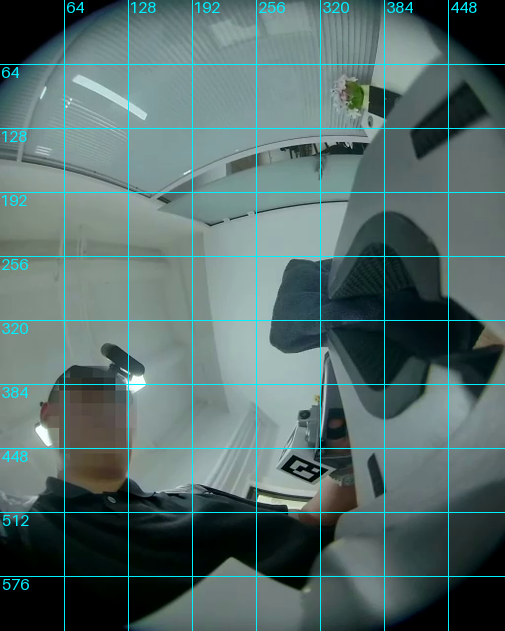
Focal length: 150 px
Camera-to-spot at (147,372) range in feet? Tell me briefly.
5.8 feet from the camera.
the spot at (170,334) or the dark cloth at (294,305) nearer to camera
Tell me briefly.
I'd say the dark cloth at (294,305).
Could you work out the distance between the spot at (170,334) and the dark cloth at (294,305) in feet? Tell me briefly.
Looks like 9.2 feet.
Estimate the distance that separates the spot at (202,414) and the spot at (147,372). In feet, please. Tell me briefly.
They're about 4.7 feet apart.
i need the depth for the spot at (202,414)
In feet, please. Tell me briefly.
I'd say 8.1 feet.
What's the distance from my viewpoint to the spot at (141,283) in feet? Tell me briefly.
About 6.5 feet from the camera.
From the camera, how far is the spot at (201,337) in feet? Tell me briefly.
7.6 feet.
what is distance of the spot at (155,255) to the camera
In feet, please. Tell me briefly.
7.1 feet or so.
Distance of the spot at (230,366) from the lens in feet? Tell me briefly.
Its depth is about 7.3 feet.
